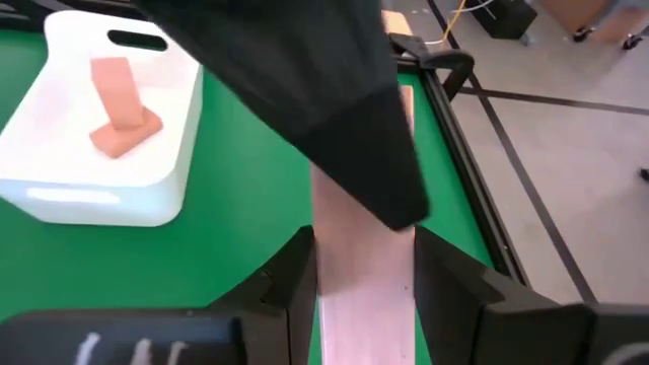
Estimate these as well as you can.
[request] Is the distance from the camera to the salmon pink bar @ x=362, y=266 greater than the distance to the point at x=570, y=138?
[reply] No.
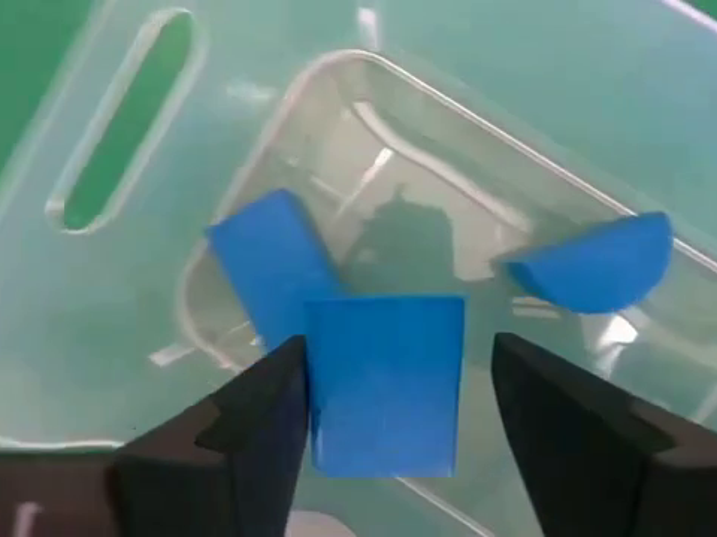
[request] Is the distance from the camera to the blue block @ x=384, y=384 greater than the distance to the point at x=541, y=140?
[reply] No.
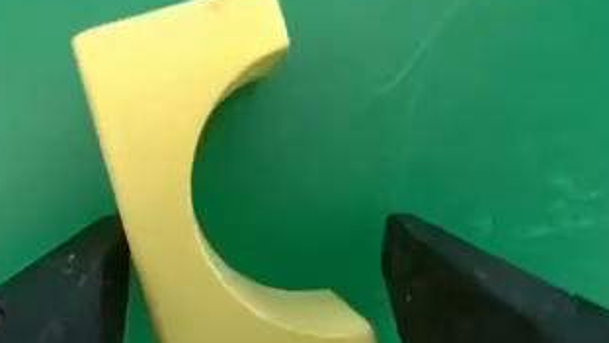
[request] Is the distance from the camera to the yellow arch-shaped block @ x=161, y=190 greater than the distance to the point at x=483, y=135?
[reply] No.
